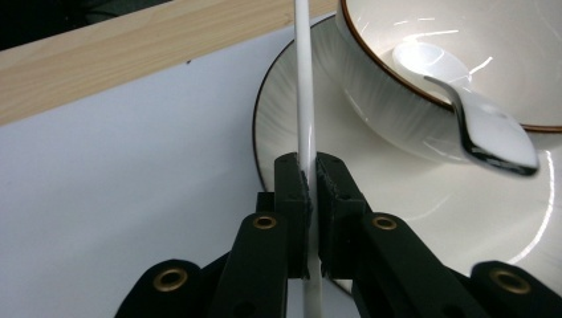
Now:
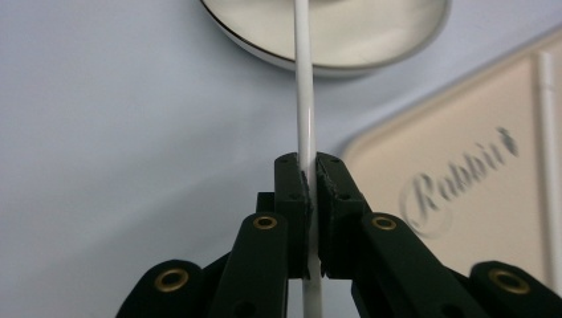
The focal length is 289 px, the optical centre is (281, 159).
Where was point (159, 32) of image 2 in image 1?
[207, 204]
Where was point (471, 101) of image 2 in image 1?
out of view
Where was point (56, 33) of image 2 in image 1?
[78, 208]
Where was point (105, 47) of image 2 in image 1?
[136, 229]
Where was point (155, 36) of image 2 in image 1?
[201, 211]
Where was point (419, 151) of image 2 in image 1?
out of view
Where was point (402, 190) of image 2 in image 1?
out of view
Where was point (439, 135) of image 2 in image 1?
out of view
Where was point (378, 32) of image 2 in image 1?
[514, 211]
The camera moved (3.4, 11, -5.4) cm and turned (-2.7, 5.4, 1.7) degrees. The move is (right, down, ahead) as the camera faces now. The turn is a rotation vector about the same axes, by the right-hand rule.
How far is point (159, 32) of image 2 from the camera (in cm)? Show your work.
Match in image 1: (207, 204)
Lens distortion: small
Corrected for the turn = (207, 204) rotated by (2.7, -5.4, -1.7) degrees = (179, 194)
Disparity in y = 194 - 32 = 162 px
Pixels from centre = 194 - 159 = 35 px
Depth = (focal length × move down - pixels from centre × move ahead) / disparity = (289 × 11 - 35 × (-5.4)) / 162 = (3179 - (-189)) / 162 = 3368 / 162 = 20.8 cm
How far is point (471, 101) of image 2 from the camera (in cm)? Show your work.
Match in image 1: out of view, so can't triangulate
Depth ≈ 20.3 cm
